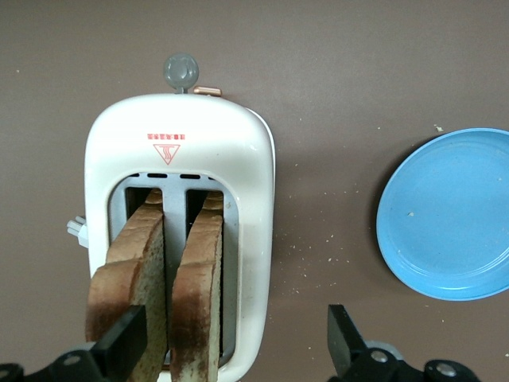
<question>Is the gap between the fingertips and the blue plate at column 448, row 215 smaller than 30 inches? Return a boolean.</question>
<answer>True</answer>
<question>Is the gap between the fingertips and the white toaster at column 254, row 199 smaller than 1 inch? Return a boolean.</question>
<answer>False</answer>
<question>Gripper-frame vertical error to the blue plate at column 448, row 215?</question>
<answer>0.8 inches up</answer>
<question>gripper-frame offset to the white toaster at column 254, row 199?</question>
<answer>0.3 inches to the right / 2.2 inches up / 1.7 inches forward</answer>
